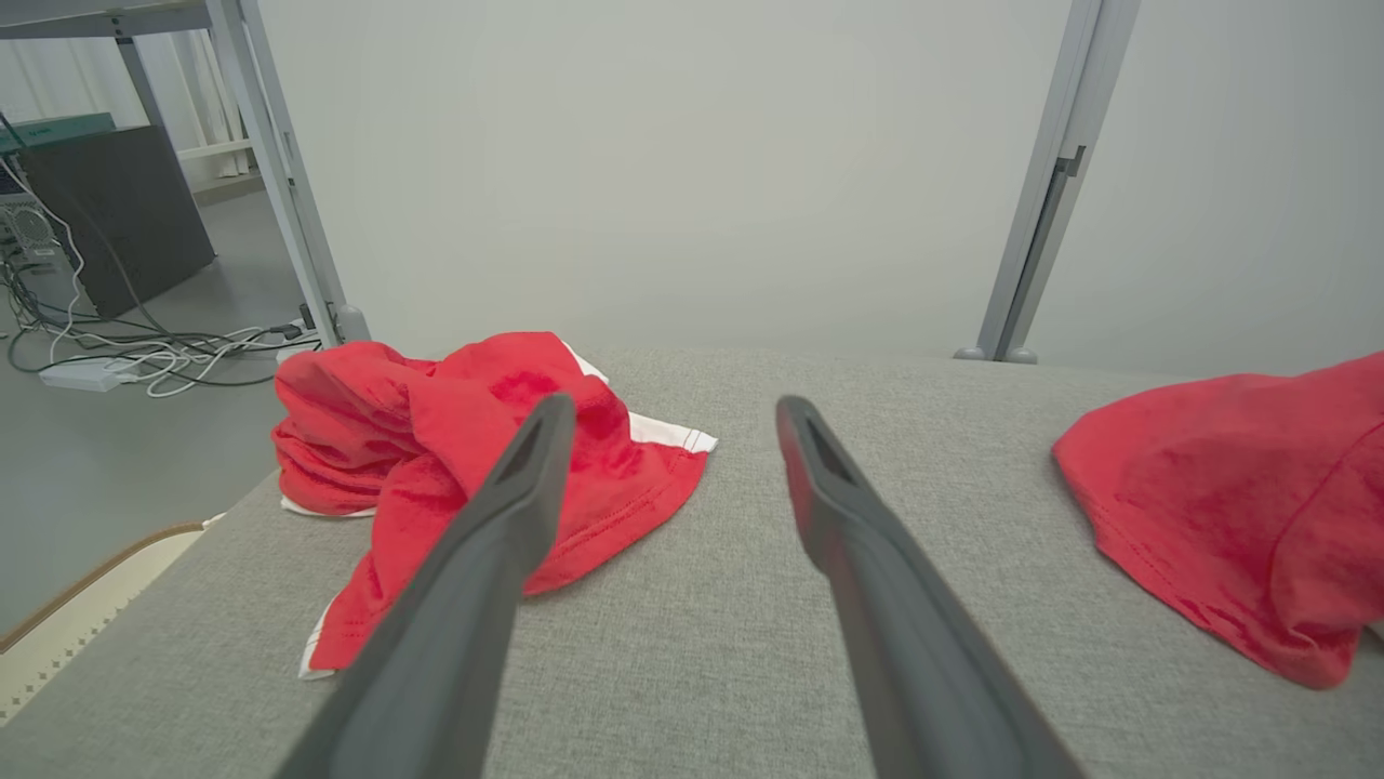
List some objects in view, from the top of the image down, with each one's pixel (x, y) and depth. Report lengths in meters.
1. black computer tower: [127, 190]; 1.350 m
2. red cloth: [367, 424]; 0.273 m

